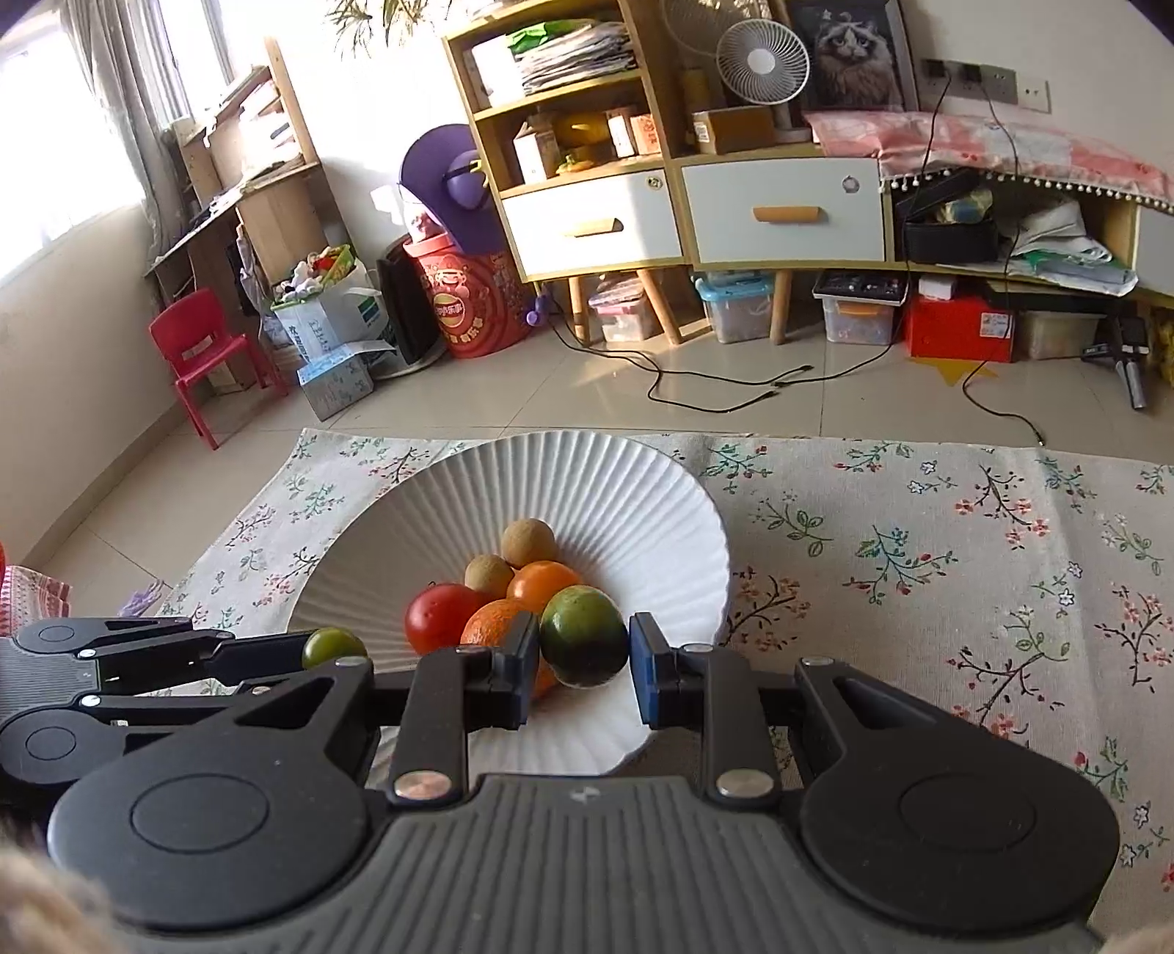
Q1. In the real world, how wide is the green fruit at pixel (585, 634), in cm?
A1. 2.3 centimetres

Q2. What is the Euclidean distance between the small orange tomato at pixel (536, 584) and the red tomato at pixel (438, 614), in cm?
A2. 4.5 centimetres

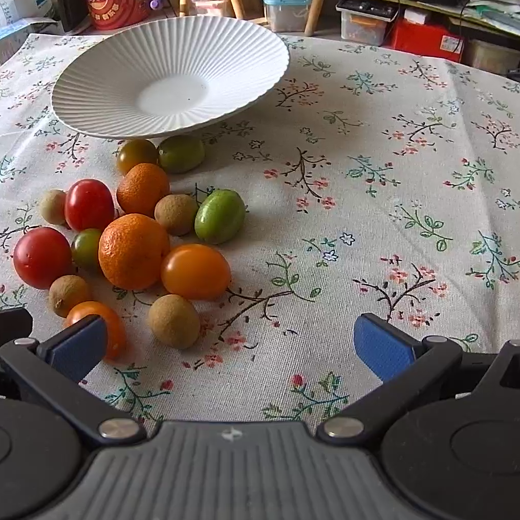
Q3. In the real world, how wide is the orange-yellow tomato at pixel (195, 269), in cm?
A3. 3.7 centimetres

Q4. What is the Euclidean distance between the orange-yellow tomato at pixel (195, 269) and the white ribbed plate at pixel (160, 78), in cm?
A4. 23.4 centimetres

